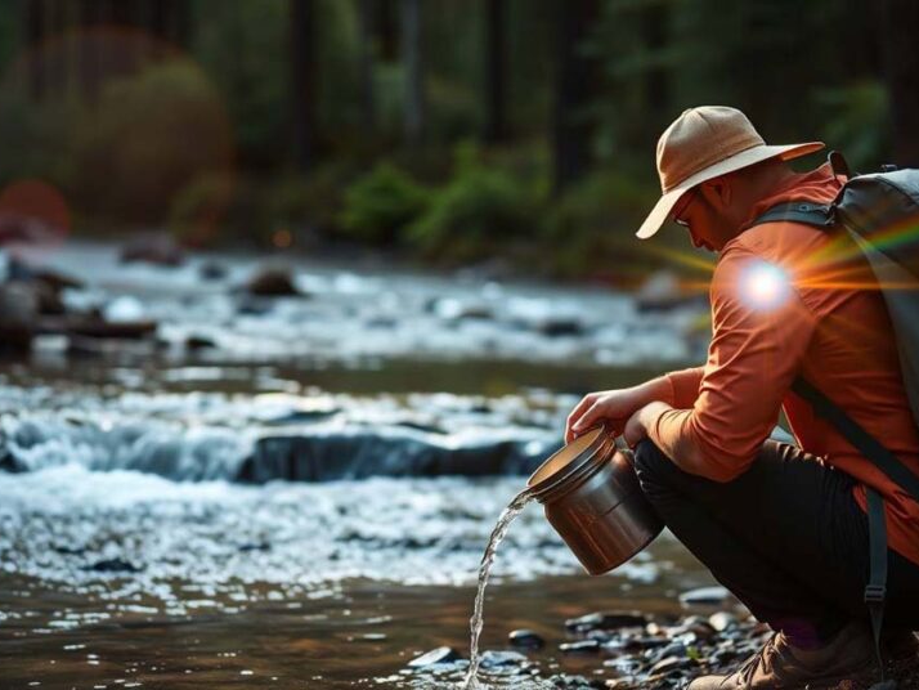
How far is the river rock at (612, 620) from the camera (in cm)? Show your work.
Opposite edges: (565, 625), (647, 617)
True span: about 32.2 cm
Span in pixels = sqrt((647 - 565)^2 + (625 - 617)^2) = 82 px
Focal length: about 1590 px
Distance = focal length * true span / span in pixels = 1590 * 32.2 / 82 = 624.4 cm
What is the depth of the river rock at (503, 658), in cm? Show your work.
Opposite edges: (480, 661), (527, 658)
True span: about 16.6 cm
Span in pixels = sqrt((527 - 480)^2 + (661 - 658)^2) = 47 px
Distance = focal length * true span / span in pixels = 1590 * 16.6 / 47 = 561.6 cm
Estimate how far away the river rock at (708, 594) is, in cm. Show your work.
Opposite edges: (678, 596), (731, 596)
True span: about 22.6 cm
Span in pixels = 731 - 678 = 53 px
Distance = focal length * true span / span in pixels = 1590 * 22.6 / 53 = 678.0 cm
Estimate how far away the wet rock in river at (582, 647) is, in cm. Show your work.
Opposite edges: (559, 647), (601, 646)
True span: about 15.3 cm
Span in pixels = sqrt((601 - 559)^2 + (647 - 646)^2) = 42 px
Distance = focal length * true span / span in pixels = 1590 * 15.3 / 42 = 579.2 cm
